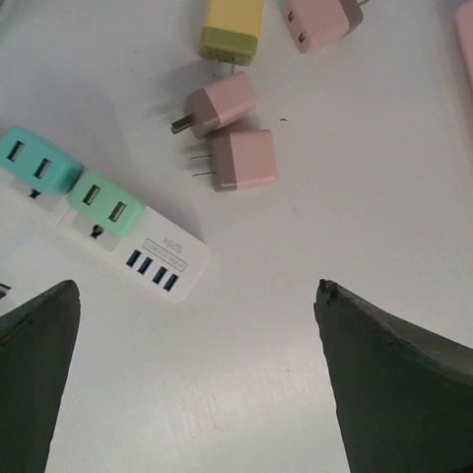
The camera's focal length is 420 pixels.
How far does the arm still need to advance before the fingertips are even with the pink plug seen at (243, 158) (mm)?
157 millimeters

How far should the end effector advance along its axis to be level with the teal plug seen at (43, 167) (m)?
0.110 meters

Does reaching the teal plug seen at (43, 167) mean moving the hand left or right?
Left

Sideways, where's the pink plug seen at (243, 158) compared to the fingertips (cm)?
Right 3.3 centimeters

